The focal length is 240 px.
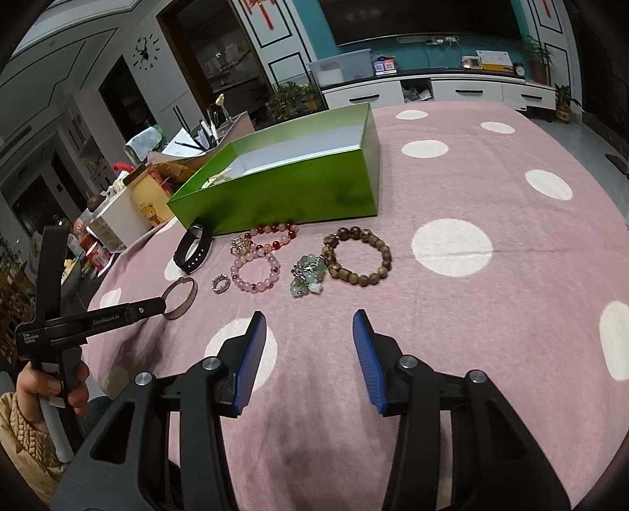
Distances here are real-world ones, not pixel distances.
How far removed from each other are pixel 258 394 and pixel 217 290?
0.122m

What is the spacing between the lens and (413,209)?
0.733ft

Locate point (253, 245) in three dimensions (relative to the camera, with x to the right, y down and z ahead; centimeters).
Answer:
(-6.4, -1.1, 26.2)

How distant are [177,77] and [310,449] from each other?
310.6cm

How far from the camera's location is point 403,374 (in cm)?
7.1

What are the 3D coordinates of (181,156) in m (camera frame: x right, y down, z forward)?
(-0.299, -0.228, 0.466)

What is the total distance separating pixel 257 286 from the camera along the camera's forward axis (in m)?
0.216

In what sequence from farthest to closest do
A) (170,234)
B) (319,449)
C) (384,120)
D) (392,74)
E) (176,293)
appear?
1. (392,74)
2. (384,120)
3. (170,234)
4. (176,293)
5. (319,449)

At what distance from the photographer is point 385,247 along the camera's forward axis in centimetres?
19.5

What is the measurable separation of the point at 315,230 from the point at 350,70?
5.855ft

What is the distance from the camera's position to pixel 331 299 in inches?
7.30

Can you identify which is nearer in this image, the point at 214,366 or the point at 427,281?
the point at 214,366

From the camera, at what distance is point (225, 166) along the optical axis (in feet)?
1.338

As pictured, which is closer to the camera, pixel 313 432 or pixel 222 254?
pixel 313 432

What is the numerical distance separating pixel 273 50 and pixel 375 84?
0.989 metres

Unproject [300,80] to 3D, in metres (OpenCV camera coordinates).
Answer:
(-0.089, -1.548, 1.743)

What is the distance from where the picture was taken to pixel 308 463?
0.103 metres

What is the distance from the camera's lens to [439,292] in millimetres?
155

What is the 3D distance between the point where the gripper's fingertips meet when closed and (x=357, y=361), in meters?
0.045

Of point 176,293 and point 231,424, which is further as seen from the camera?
point 176,293

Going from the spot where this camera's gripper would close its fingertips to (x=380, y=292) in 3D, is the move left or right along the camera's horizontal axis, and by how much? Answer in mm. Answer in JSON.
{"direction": "right", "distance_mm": 51}

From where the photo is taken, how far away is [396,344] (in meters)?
0.089

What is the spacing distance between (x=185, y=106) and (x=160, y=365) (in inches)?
117.12

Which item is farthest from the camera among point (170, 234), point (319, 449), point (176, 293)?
point (170, 234)

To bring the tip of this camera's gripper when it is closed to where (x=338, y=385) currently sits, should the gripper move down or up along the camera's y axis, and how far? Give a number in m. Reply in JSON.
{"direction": "down", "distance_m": 0.045}

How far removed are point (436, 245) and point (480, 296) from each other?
0.200 feet

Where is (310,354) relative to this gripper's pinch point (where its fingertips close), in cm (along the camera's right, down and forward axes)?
(-0.1, 3.2, 2.9)
